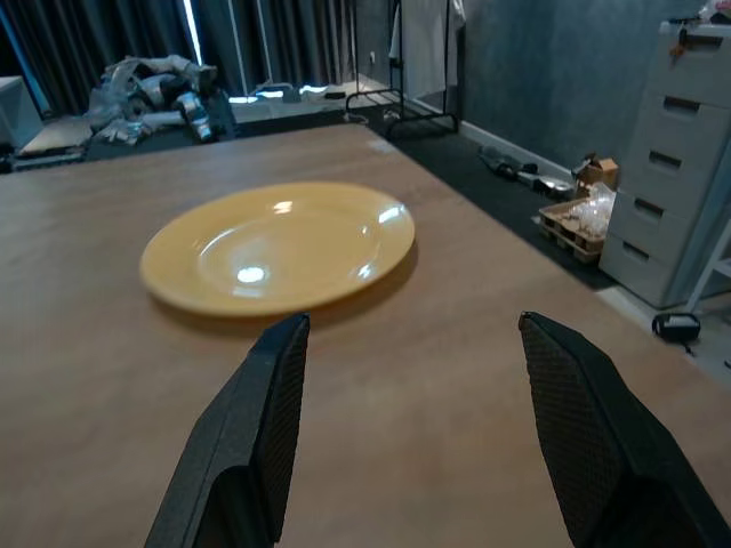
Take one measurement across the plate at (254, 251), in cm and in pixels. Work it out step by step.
True size ≈ 20.1 cm
Edge pixels: (141, 266), (414, 232)
Size in the image = √((414 - 141)² + (266 - 232)²) = 275 px
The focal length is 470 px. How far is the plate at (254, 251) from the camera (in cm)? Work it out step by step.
Distance from the camera = focal length · true size / size in the image = 470 · 20.1 / 275 = 34.4 cm
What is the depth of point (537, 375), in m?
0.10
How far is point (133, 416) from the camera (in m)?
0.23
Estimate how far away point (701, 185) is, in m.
1.17
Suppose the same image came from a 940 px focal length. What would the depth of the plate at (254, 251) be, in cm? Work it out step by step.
Distance from the camera = focal length · true size / size in the image = 940 · 20.1 / 275 = 68.7 cm
